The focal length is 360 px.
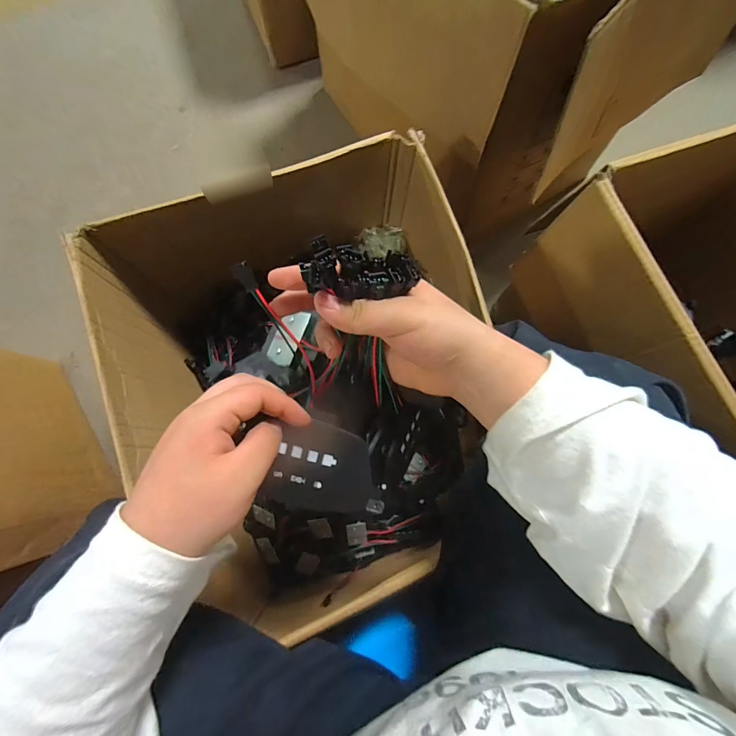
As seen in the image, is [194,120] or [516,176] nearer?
[516,176]

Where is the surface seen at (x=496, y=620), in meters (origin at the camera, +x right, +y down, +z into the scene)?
(0.110, 0.216, 0.306)

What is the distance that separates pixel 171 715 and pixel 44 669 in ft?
0.454

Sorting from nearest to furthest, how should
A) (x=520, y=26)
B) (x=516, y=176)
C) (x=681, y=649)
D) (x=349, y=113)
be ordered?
(x=681, y=649), (x=520, y=26), (x=516, y=176), (x=349, y=113)

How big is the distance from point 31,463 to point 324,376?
1.952ft

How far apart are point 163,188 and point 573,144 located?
895 mm

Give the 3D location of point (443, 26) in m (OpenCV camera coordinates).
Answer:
(0.092, -0.417, 0.437)

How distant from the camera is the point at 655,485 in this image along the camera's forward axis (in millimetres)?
209

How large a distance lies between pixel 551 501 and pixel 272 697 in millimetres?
277

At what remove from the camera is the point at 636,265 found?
1.344ft

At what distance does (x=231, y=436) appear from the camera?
0.212 m

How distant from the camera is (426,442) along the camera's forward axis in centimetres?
63.2

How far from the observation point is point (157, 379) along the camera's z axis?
53.6cm

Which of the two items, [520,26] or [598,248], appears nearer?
[520,26]

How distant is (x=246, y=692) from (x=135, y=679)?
0.464 ft

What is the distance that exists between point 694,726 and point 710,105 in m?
1.493

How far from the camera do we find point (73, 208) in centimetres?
84.2

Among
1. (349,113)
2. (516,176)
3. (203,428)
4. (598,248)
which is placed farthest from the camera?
(349,113)

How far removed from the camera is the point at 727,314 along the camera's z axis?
73.5 cm

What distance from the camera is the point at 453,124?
0.530 meters

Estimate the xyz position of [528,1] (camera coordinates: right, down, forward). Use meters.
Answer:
(0.162, -0.370, 0.362)

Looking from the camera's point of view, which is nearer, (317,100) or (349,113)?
(349,113)

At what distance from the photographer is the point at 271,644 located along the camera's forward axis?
1.090ft
